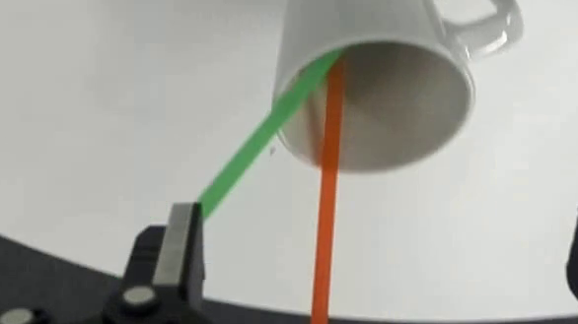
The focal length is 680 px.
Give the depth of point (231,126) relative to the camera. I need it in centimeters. The depth is 46.1 centimeters.
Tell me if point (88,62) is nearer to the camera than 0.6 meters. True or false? True
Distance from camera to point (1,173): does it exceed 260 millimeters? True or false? True
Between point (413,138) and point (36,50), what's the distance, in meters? Just about 0.232 meters.
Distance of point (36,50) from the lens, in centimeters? It's 40.2 centimeters away.
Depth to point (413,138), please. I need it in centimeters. It's 33.7 centimeters away.
